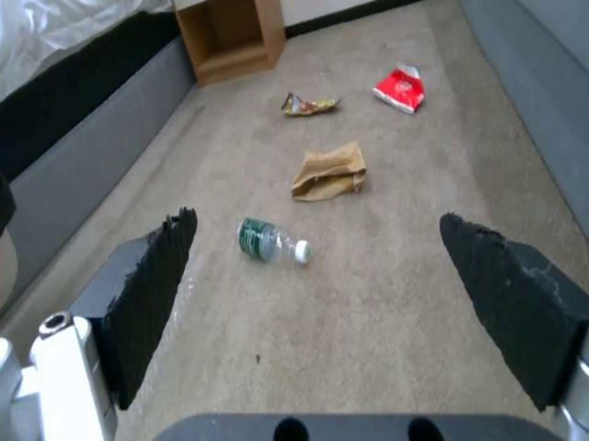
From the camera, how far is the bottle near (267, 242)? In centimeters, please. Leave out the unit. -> 59.8
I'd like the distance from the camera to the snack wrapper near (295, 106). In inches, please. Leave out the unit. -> 40.4
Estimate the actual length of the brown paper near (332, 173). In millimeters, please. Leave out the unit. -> 168
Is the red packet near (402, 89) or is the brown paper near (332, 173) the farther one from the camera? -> red packet
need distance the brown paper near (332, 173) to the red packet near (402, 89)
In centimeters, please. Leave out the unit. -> 36.4
